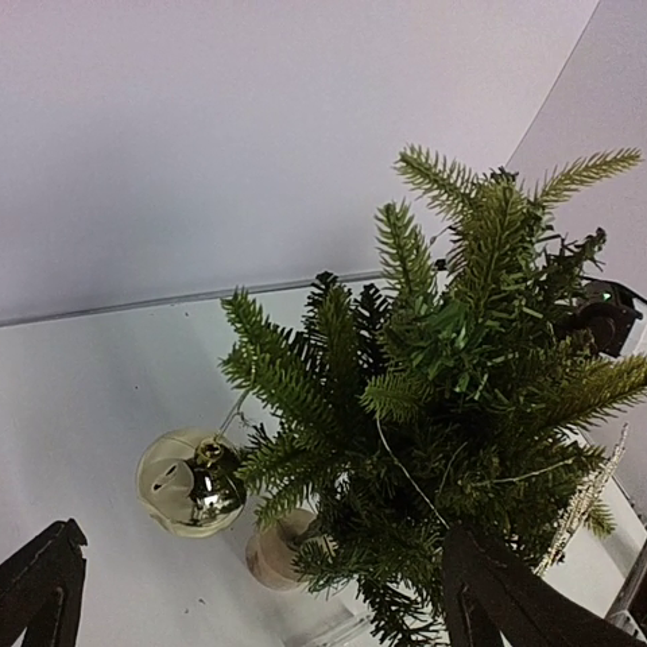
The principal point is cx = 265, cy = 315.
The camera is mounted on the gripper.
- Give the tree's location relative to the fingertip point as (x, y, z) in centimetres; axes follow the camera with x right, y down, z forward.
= (6.8, -1.6, 8.8)
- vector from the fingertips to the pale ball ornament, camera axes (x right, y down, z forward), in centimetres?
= (-3.6, 2.9, 11.2)
